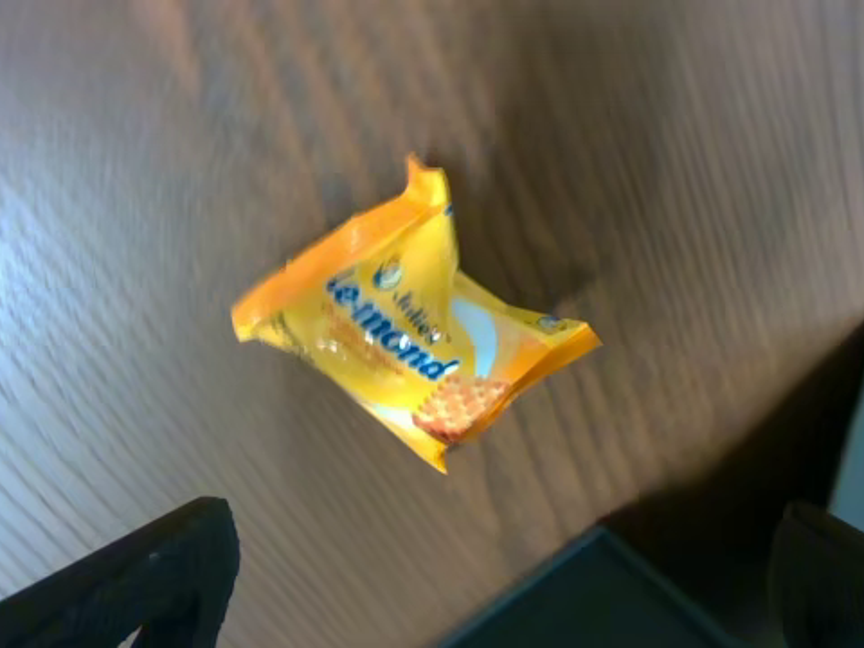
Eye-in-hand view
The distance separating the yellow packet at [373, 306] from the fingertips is 66 mm.
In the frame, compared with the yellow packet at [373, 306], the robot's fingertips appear lower.
